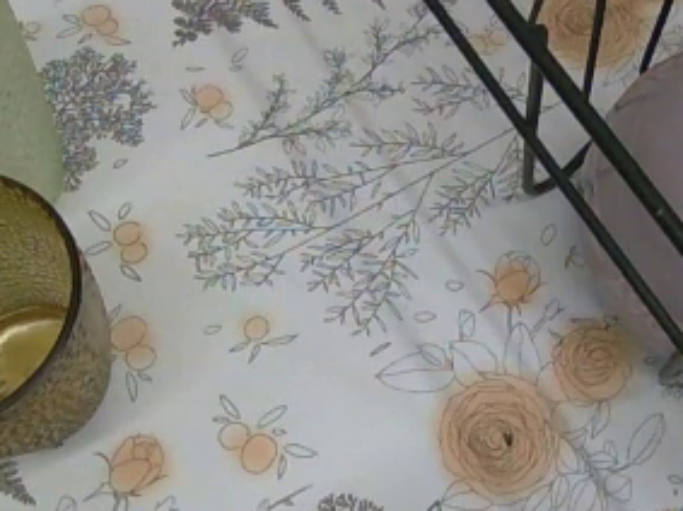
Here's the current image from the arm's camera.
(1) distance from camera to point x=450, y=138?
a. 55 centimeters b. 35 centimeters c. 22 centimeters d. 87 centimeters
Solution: b. 35 centimeters
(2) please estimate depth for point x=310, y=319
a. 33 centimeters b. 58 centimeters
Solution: a. 33 centimeters
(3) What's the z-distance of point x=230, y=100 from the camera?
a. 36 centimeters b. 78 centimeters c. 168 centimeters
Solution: a. 36 centimeters
